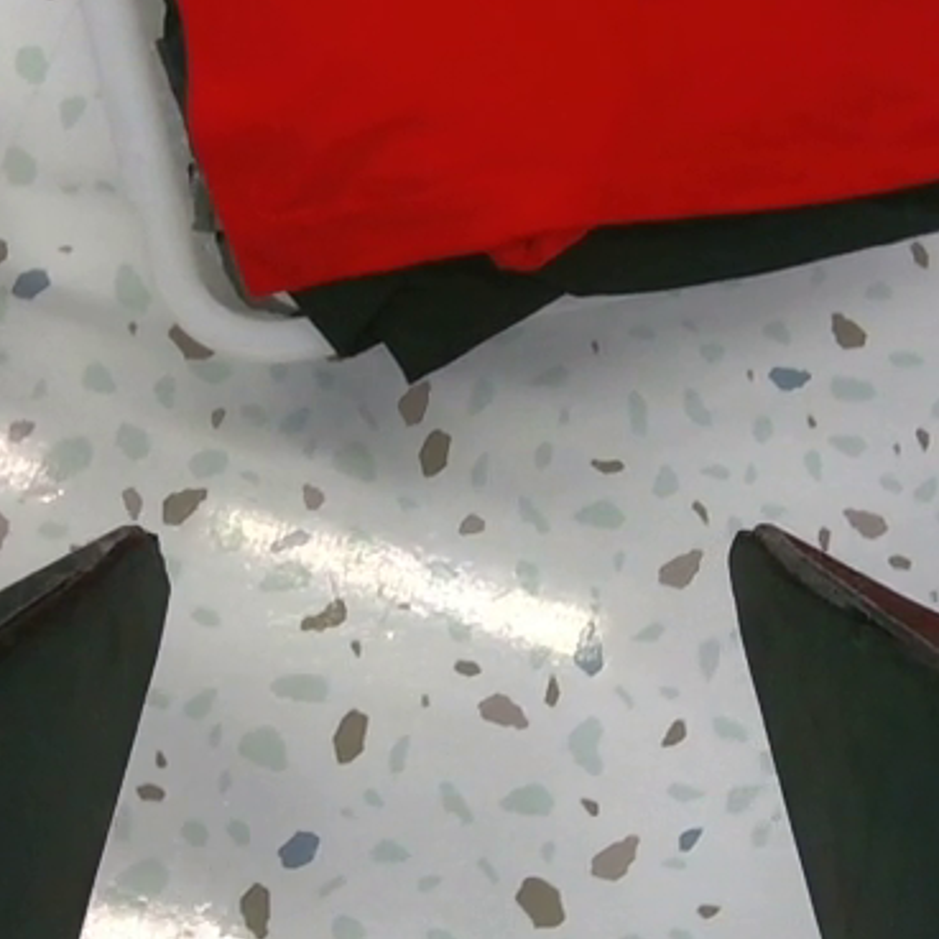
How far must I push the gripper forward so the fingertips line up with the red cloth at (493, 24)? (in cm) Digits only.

19.4

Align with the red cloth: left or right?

right

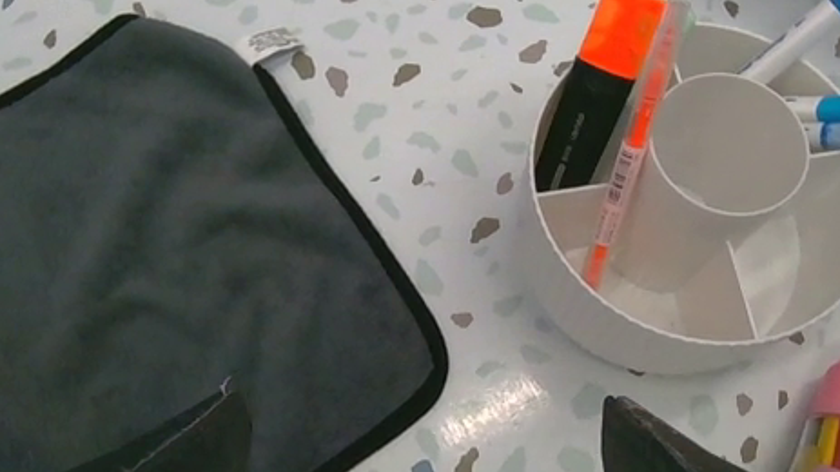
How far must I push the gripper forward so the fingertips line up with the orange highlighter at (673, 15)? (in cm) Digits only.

17.3

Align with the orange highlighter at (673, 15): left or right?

right

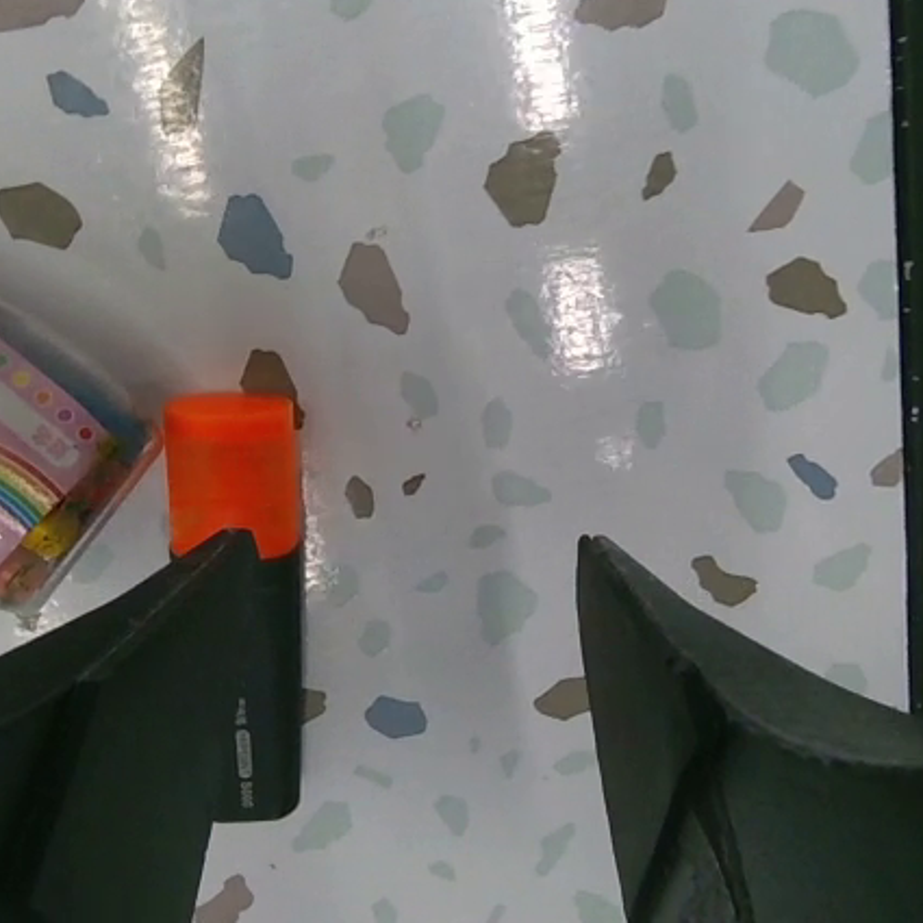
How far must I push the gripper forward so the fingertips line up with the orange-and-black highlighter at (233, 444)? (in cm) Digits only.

2.6

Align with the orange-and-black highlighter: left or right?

left

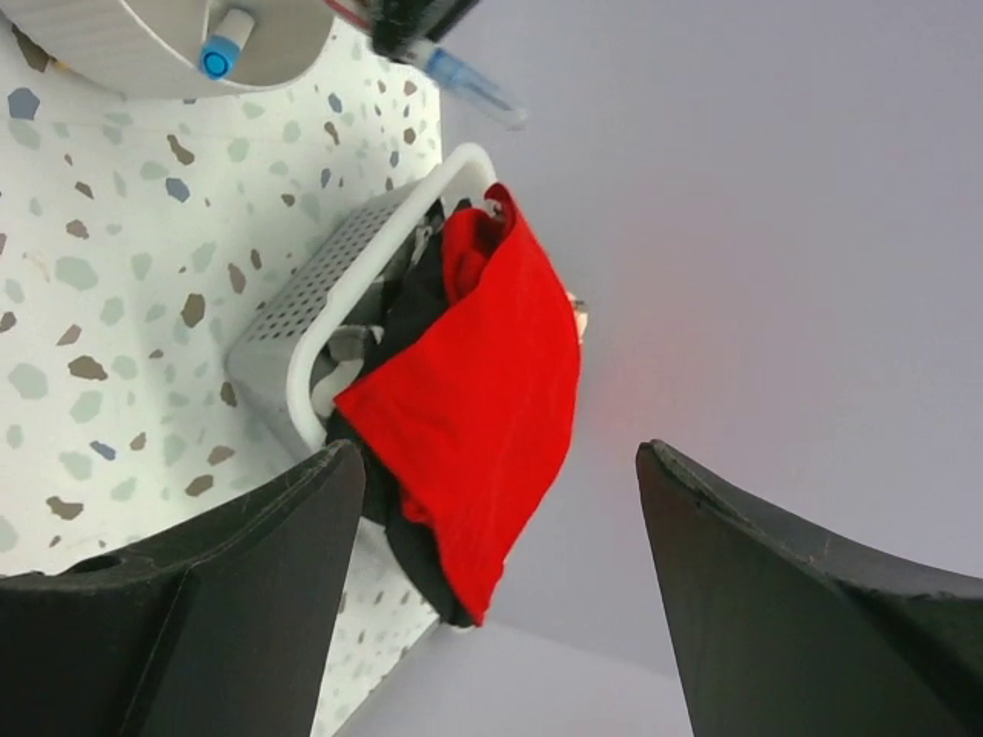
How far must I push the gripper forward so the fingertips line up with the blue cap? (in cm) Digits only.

17.9

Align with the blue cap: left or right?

left

